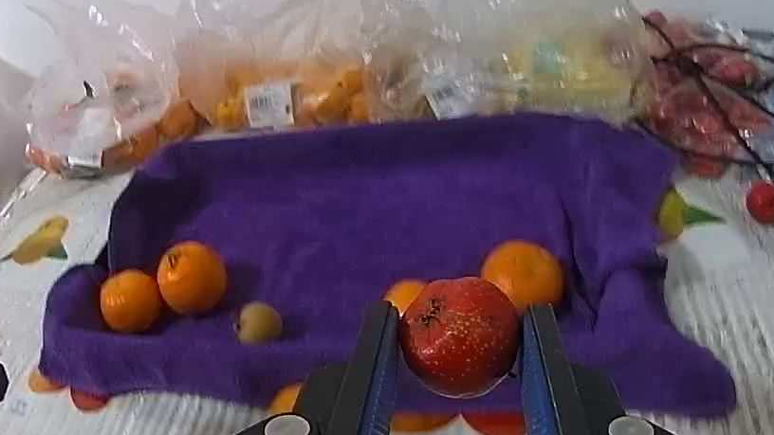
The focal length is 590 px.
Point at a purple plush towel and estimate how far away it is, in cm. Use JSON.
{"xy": [318, 222], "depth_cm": 39.0}
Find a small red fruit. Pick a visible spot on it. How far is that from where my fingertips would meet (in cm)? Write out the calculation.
Where the fingertips would meet: at (463, 333), depth ≈ 12.9 cm
Small red fruit: at (460, 324), depth ≈ 10.7 cm
Forward = object depth - fingertip depth = 10.7 - 12.9 = -2.2 cm
Right of the fingertips ≈ -0.1 cm
Down from the fingertips ≈ -0.8 cm
Straight-line distance = √(forward² + right² + down²) = √((-2.2)² + (-0.1)² + (-0.8)²) = 2.3 cm
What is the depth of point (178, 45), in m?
0.373
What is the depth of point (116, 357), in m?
0.271
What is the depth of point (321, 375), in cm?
9.3
